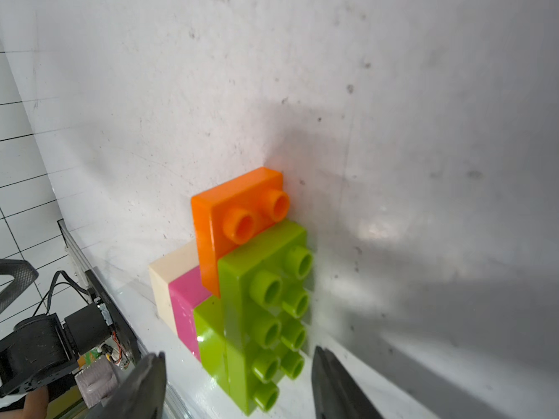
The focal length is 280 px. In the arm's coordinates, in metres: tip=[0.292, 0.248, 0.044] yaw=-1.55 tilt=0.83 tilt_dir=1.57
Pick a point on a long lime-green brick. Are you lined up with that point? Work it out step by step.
Long lime-green brick: at (264, 304)
Spot straight below the gripper: (243, 366)
Error right in the picture ≈ 0.005 m
Error up in the picture ≈ 0.026 m
Picture right, in the arm's axes = (cos(yaw), sin(yaw)) = (cos(-1.55), sin(-1.55)) = (0.021, -1.000)
Picture up, in the arm's axes = (-sin(yaw), cos(yaw)) = (1.000, 0.021)
Move = error right × picture right + error up × picture up = 0.005 × (0.021, -1.000) + 0.026 × (1.000, 0.021) = (0.026, -0.004) m
Goal = tip + move = (0.292, 0.248) + (0.026, -0.004) = (0.318, 0.244) m
Length of the move = √(0.026² + (-0.004)²) = 0.026 m
Lined up (within 0.02 m)? 0.026 ≥ 0.02, so no
